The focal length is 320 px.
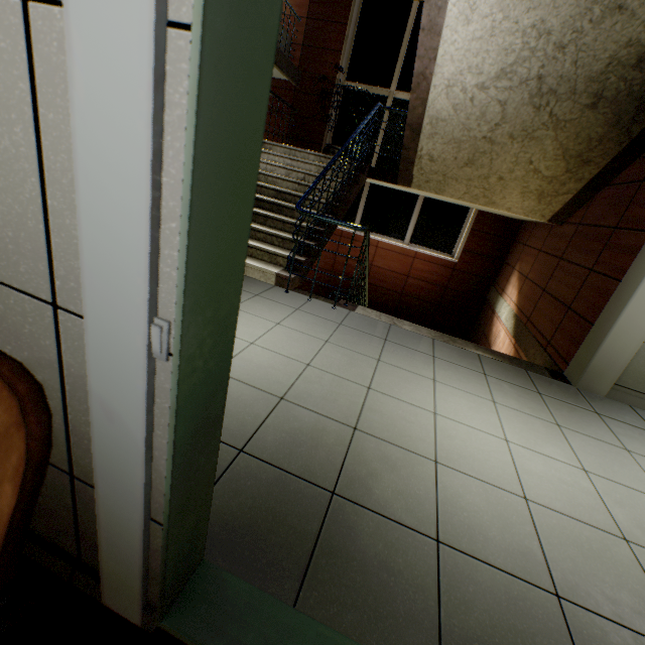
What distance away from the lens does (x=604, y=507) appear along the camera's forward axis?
1872 mm

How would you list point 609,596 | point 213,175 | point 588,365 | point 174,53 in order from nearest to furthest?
point 174,53 → point 213,175 → point 609,596 → point 588,365

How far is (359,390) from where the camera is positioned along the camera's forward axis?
2375mm

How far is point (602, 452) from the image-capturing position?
2389 mm

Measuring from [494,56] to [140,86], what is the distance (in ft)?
13.7

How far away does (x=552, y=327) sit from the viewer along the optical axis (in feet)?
14.1

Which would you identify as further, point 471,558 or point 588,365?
point 588,365

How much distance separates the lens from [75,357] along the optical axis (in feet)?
2.27

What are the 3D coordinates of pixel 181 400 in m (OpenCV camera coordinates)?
(-0.29, 0.16, 0.66)

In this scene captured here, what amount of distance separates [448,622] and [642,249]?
365 centimetres

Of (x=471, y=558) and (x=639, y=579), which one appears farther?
(x=639, y=579)

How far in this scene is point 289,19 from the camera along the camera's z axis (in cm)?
700

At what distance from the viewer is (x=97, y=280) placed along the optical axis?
57cm

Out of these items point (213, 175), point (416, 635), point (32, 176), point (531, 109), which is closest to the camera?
point (213, 175)

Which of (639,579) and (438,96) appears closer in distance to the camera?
(639,579)

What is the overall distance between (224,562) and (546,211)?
5.99 m

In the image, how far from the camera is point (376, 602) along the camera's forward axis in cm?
117

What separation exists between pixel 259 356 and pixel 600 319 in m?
3.45

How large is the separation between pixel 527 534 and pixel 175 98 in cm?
214

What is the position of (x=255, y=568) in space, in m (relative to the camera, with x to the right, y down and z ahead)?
(-0.24, 0.90, 1.17)

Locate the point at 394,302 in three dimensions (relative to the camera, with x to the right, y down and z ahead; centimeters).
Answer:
(196, -53, 876)

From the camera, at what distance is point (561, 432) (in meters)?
2.50

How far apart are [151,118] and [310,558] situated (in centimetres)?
145
